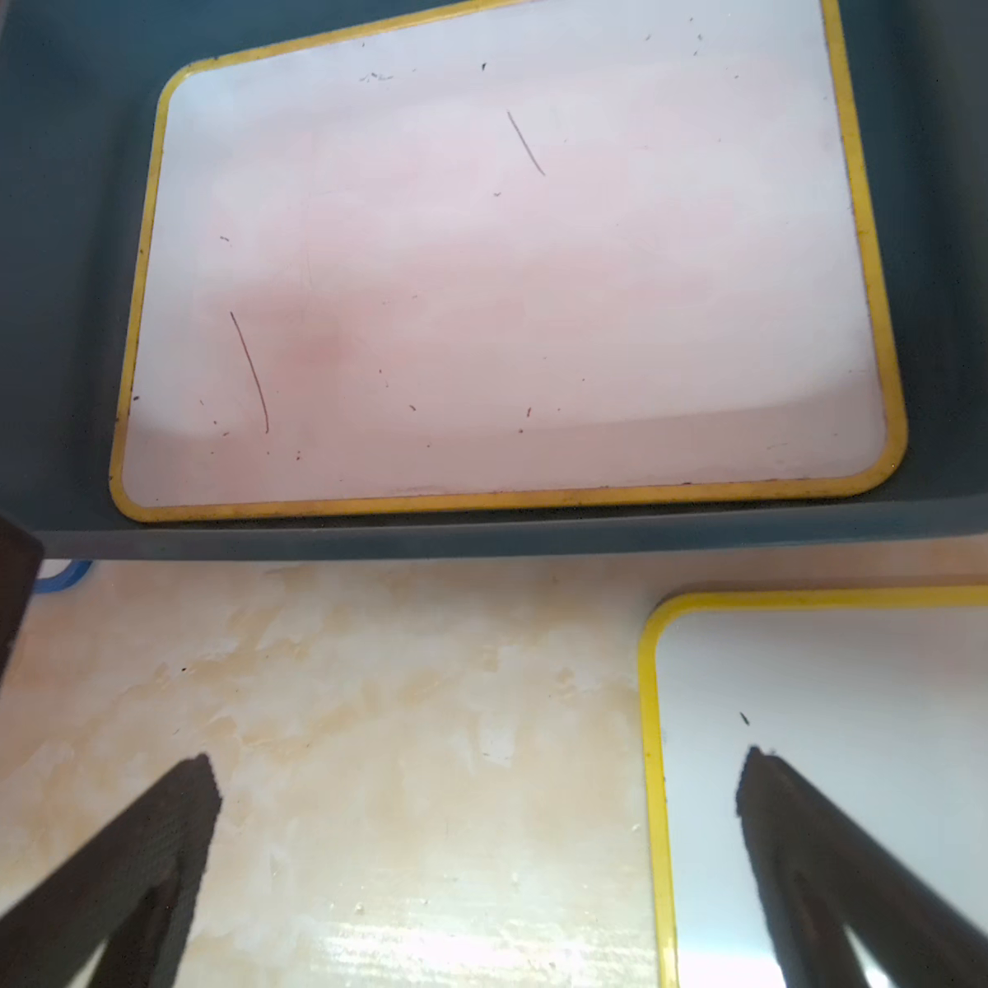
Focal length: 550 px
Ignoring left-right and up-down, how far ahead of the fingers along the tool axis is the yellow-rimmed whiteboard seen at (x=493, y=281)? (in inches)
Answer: Roughly 6.9 inches ahead of the tips.
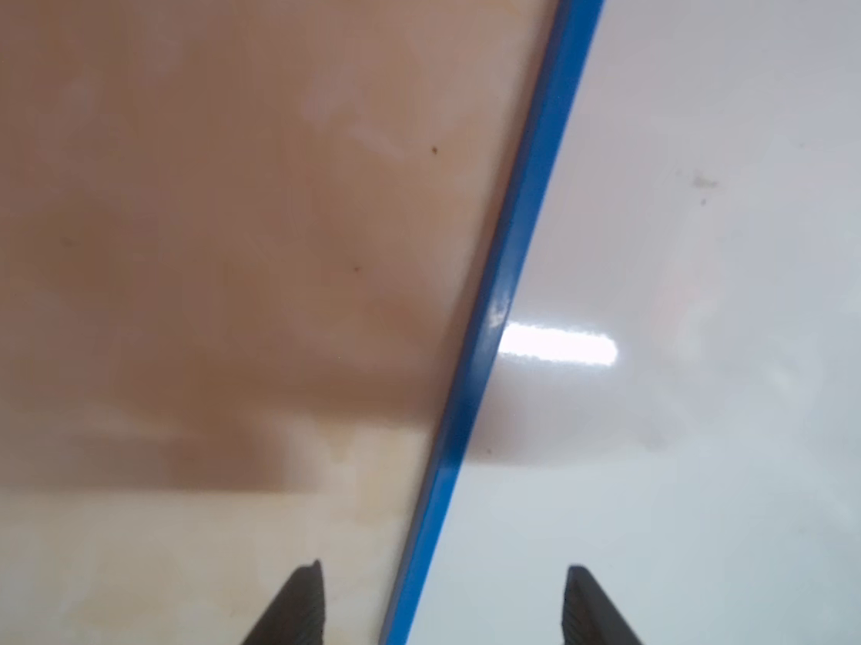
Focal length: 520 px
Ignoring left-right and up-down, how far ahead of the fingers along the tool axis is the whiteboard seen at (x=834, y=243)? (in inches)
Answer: Roughly 1.4 inches ahead of the tips.
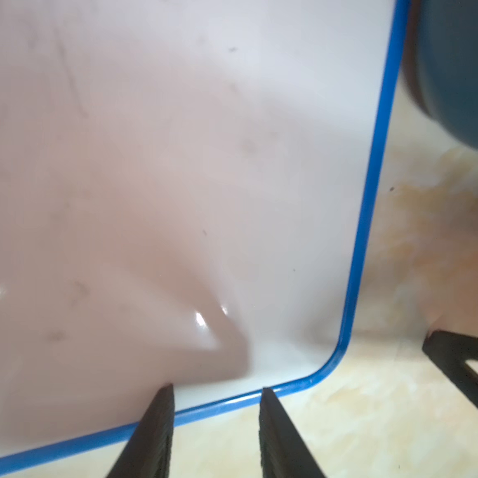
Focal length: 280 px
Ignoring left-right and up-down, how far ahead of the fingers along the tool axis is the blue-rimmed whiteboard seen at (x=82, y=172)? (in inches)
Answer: Roughly 0.4 inches ahead of the tips.
